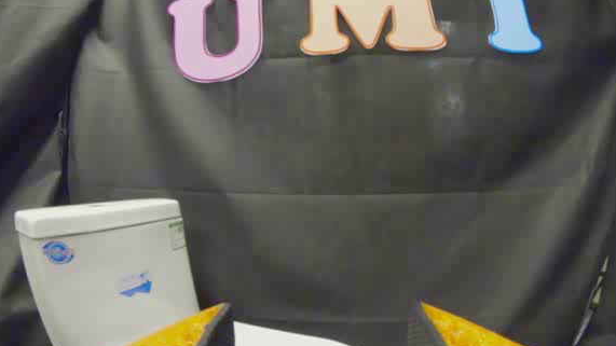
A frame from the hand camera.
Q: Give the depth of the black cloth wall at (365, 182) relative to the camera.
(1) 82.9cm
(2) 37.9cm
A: 1
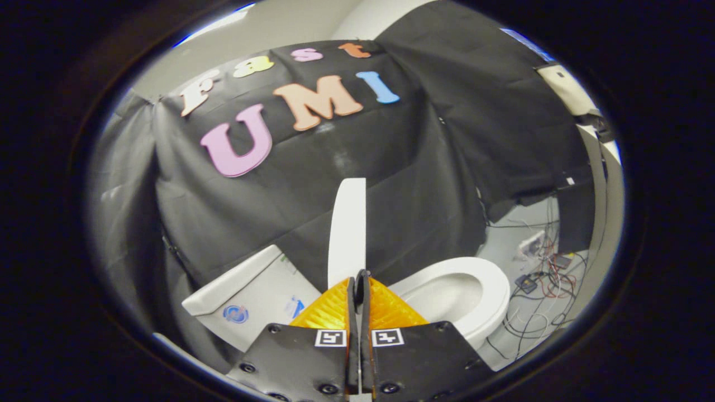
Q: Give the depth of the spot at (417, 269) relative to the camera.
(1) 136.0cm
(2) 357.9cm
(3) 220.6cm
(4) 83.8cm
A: 4
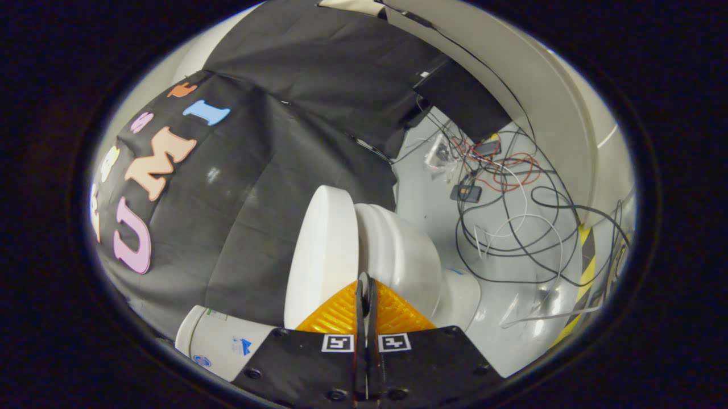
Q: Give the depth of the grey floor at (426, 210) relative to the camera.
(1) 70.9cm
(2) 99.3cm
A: 1
